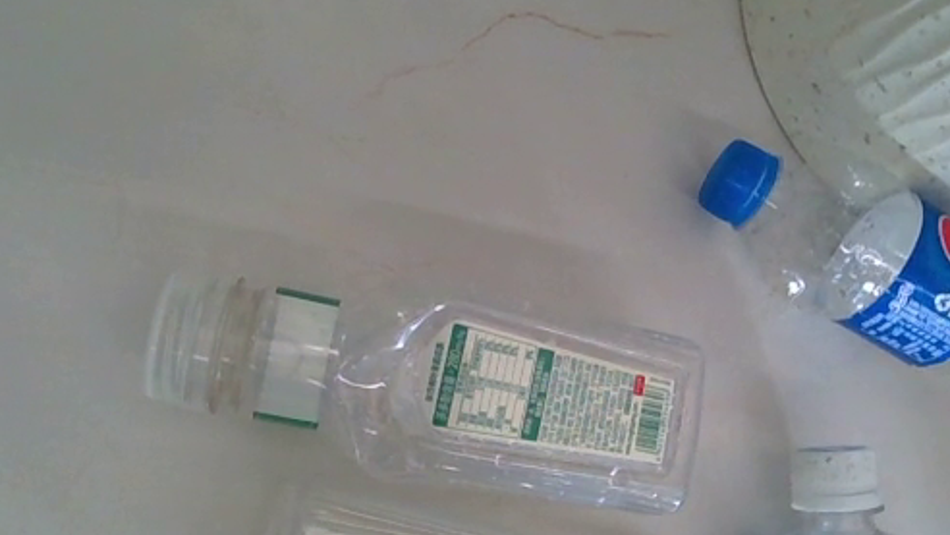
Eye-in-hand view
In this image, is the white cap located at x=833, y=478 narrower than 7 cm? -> Yes
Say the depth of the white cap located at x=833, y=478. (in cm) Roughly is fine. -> Estimated at 27 cm.
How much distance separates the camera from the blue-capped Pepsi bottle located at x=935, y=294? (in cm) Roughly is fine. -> 27 cm or so.
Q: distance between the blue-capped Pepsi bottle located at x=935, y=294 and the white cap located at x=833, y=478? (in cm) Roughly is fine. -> ~8 cm
